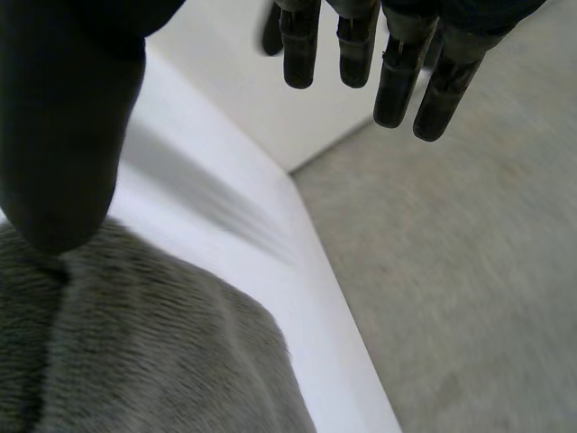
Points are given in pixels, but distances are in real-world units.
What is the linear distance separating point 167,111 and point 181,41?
0.669ft

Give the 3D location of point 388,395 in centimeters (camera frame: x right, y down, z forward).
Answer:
(18.2, 32.2, 62.3)

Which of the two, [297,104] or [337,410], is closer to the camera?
[337,410]

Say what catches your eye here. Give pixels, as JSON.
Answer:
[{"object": "towel", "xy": [136, 351]}]

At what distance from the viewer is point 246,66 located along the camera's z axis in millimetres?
683

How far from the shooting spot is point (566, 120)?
655 mm

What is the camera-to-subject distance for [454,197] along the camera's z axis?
70.7 cm

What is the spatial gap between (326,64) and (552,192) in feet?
1.592

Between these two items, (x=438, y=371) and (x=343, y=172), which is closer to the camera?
(x=438, y=371)

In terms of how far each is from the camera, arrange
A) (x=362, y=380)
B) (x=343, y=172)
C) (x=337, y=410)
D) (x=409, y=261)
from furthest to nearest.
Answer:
(x=343, y=172)
(x=409, y=261)
(x=362, y=380)
(x=337, y=410)

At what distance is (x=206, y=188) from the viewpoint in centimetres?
45.2

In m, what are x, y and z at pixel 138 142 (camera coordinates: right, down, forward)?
(-0.154, -0.074, 0.372)

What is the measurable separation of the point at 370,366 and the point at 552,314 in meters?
0.302

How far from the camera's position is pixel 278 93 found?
75.4 centimetres

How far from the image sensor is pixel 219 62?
66.0 centimetres

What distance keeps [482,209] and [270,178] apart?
0.424 metres

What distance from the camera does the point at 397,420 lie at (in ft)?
1.972

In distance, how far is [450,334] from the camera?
0.612 metres
